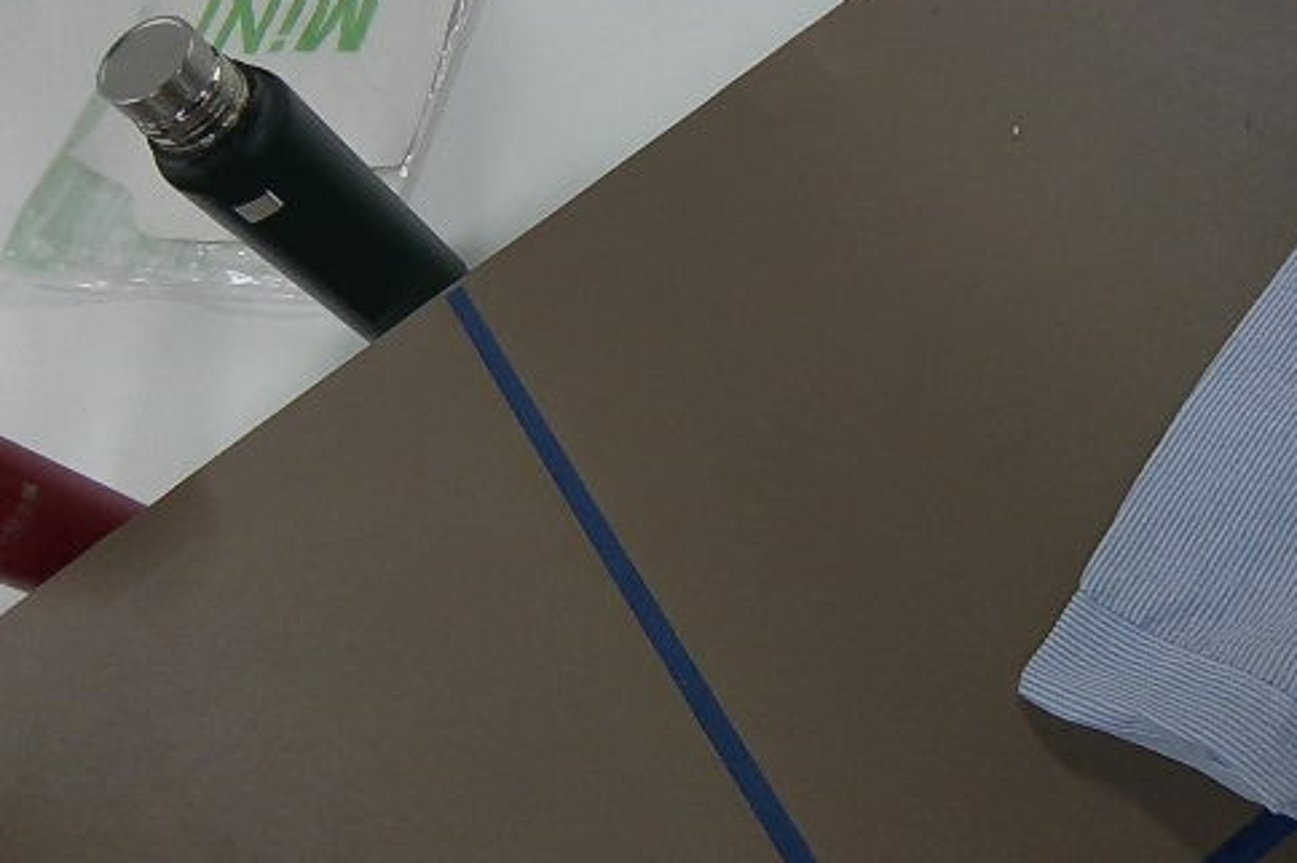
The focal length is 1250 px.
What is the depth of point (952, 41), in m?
0.591
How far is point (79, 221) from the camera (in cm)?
84.7
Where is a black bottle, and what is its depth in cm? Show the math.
Position in the image: (239, 146)
Edge pixels: (223, 225), (323, 125)
Apparent size = sqrt((323 - 223)^2 + (225 - 125)^2) = 141 px
True size: about 6.7 cm
Depth = focal length * true size / apparent size = 1250 * 6.7 / 141 = 59.4 cm
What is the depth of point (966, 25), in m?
0.593
